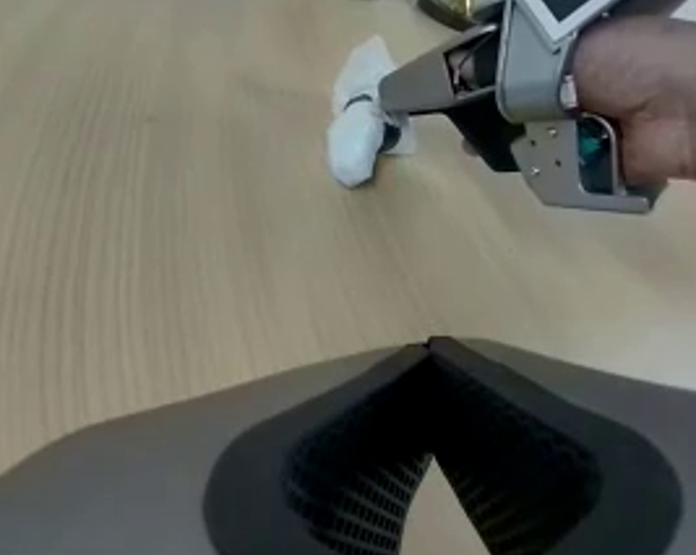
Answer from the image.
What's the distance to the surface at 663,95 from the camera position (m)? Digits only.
0.118
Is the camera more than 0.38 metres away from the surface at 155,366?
No
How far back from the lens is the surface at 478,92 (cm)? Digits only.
17.4
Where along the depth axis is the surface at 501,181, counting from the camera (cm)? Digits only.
30.4
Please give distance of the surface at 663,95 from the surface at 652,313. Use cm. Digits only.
21.1
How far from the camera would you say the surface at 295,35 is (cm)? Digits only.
34.2
